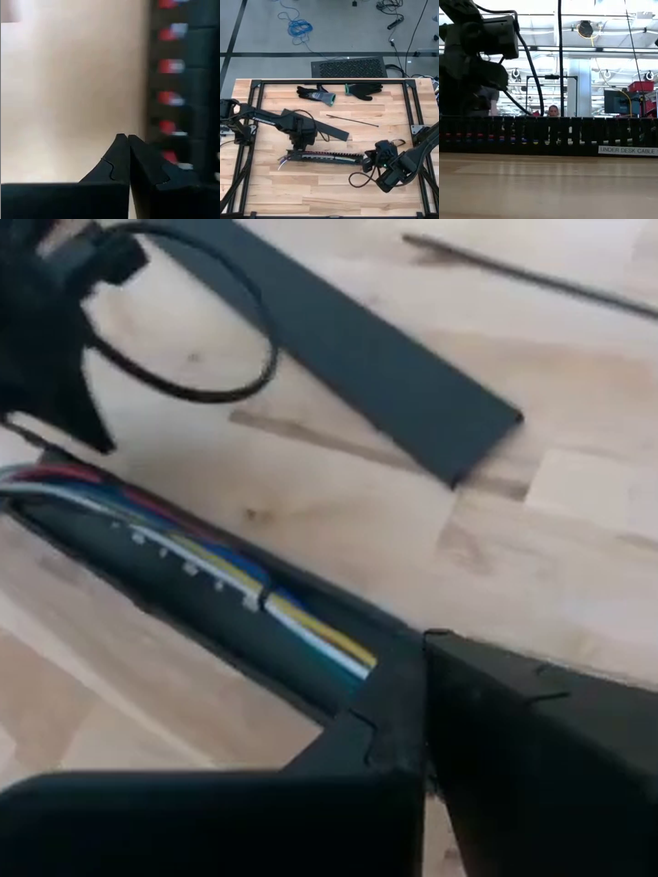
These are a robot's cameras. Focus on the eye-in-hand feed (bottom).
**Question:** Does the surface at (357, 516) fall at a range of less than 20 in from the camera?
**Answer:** yes

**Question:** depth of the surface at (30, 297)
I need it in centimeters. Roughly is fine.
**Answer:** about 28 cm

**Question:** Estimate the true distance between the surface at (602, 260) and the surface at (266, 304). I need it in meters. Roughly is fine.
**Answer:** about 0.21 m

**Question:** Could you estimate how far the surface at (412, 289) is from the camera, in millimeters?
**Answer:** about 353 mm

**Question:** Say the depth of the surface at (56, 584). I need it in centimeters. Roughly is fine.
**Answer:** about 39 cm

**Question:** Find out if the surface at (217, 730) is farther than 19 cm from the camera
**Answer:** yes

